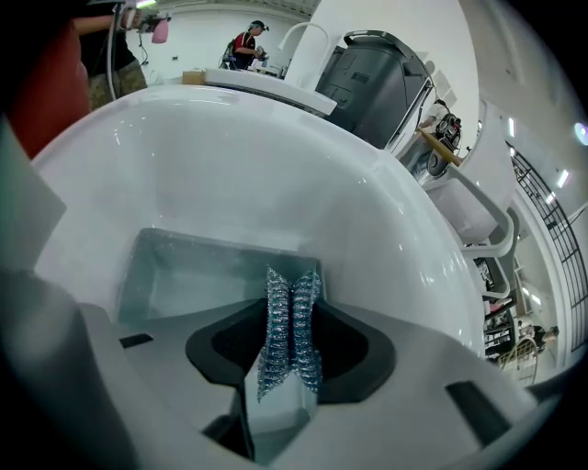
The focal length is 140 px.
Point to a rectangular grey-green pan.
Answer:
(175, 267)

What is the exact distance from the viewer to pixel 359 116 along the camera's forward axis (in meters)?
0.598

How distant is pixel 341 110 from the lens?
0.649m

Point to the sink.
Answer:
[302, 155]

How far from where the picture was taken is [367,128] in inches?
25.32

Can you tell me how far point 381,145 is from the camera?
2.428 feet

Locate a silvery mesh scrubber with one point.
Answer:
(284, 326)

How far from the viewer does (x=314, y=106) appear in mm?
393
